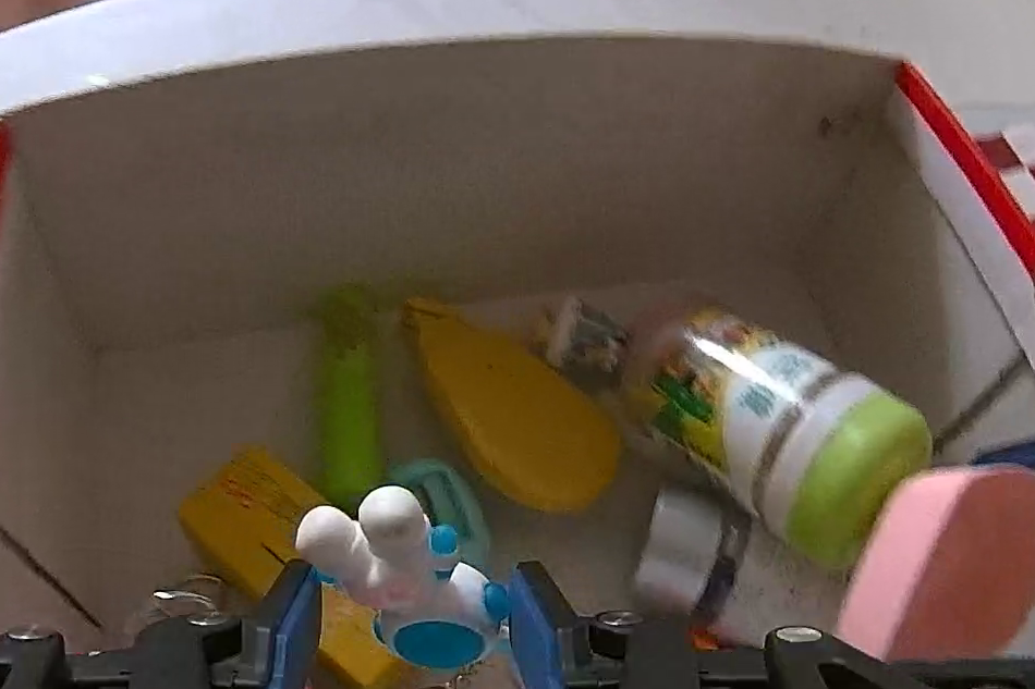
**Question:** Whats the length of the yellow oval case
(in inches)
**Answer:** 3

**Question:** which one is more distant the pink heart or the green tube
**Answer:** green tube

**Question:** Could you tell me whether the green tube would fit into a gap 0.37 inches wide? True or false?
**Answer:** False

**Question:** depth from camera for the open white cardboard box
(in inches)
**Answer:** 9

